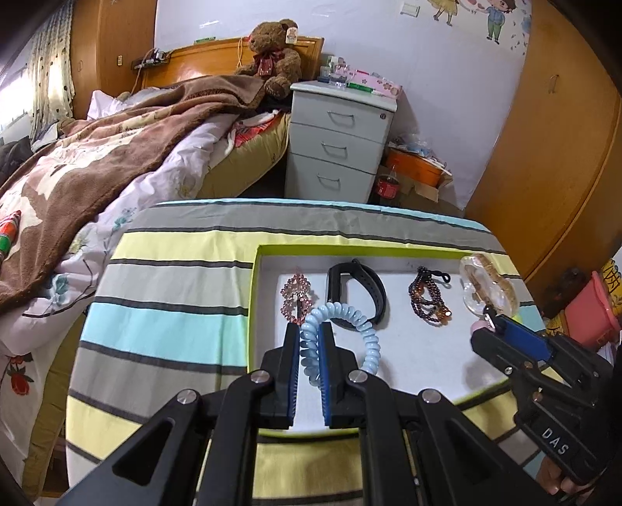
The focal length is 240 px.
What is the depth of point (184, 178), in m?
0.459
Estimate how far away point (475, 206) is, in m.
1.079
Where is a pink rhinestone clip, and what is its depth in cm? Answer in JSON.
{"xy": [296, 297], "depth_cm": 20.5}
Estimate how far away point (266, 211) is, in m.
0.282
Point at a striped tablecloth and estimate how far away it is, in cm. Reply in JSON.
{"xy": [168, 296], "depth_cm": 19.2}
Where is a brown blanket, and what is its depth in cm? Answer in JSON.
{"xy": [116, 155], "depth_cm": 49.6}
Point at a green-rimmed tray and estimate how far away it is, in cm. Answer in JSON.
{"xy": [254, 296], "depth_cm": 18.1}
